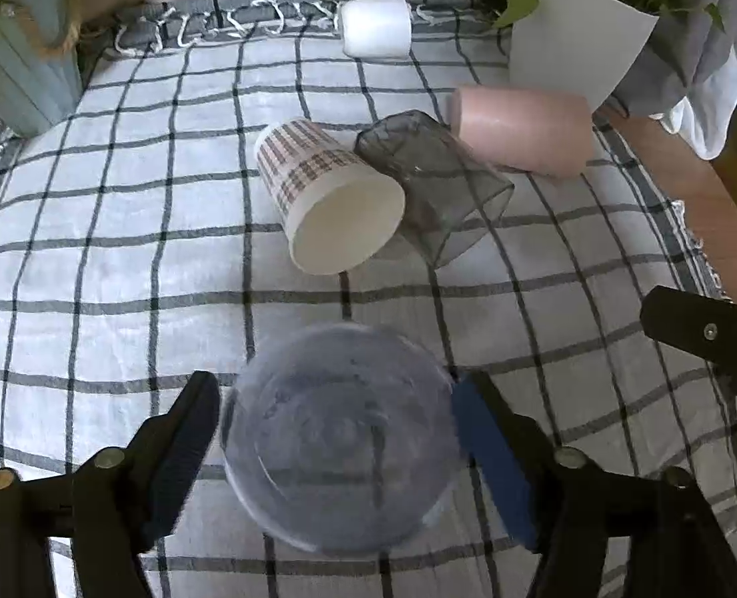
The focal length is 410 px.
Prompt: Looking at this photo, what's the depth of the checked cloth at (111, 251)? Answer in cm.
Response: 24.6 centimeters.

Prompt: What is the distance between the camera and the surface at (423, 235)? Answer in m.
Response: 0.256 meters.

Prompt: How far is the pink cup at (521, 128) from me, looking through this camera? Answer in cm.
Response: 27.4 centimeters.

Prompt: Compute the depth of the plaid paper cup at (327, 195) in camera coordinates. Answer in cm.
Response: 20.3 centimeters.

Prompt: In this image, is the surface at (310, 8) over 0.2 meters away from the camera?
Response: Yes.

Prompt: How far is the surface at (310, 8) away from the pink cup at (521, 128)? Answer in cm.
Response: 29.1 centimeters.

